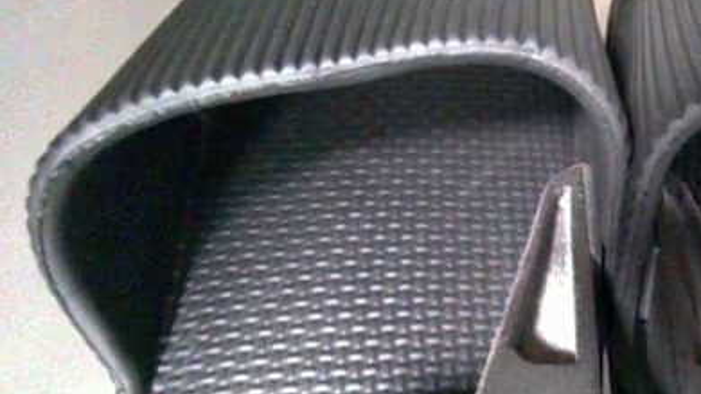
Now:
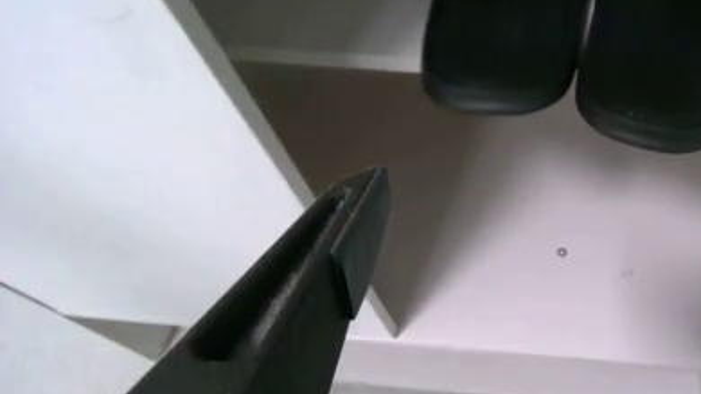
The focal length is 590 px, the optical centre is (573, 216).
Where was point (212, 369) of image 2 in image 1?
on the gripper
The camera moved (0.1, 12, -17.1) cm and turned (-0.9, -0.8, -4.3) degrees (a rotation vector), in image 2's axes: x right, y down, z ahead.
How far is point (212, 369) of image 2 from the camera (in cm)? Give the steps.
In image 1: it moves with the camera, so can't triangulate
Depth by eye ≈ 7.2 cm
